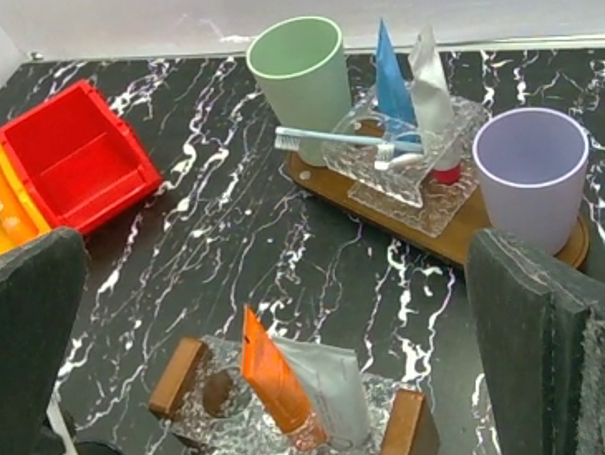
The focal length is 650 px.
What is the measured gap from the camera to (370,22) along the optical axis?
2.607ft

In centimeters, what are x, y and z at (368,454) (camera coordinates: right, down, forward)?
(4.2, 14.2, 42.4)

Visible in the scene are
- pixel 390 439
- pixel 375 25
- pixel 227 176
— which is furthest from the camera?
pixel 375 25

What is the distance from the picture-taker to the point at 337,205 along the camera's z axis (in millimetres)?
617

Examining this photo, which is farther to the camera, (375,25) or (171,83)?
(171,83)

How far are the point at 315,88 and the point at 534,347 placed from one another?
46.8cm

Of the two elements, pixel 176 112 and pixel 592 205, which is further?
pixel 176 112

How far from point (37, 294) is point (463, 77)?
0.655m

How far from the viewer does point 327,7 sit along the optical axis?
0.795 meters

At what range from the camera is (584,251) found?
51.0 cm

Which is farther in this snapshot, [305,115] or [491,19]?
[491,19]

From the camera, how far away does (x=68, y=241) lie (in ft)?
0.457

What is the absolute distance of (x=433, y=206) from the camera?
22.58 inches

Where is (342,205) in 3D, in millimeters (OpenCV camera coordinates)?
(37, -22, 610)

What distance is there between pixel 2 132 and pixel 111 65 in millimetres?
235

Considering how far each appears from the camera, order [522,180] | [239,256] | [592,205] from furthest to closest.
[239,256] → [592,205] → [522,180]

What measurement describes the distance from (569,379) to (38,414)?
0.093m

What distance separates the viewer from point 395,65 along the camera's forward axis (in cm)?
52.7

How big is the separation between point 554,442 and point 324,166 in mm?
548

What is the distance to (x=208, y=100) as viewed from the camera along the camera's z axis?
2.661 feet

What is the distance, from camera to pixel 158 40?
36.36 inches

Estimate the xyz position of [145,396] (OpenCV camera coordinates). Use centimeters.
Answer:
(-13.5, 14.3, 57.3)

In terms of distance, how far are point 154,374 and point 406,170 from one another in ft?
0.929
